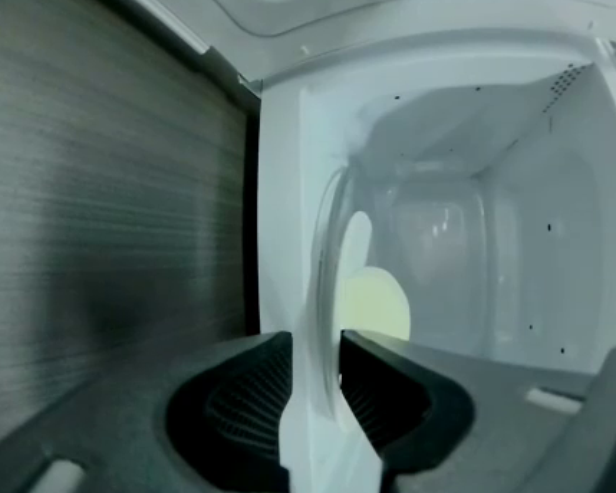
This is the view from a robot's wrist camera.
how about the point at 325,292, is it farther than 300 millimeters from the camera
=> no
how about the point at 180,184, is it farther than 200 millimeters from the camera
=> no
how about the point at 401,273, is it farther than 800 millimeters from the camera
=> no
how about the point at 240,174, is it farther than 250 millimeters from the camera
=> no
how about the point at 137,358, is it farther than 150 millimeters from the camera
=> no
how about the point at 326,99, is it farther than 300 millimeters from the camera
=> no
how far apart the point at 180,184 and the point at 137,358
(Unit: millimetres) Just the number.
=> 82
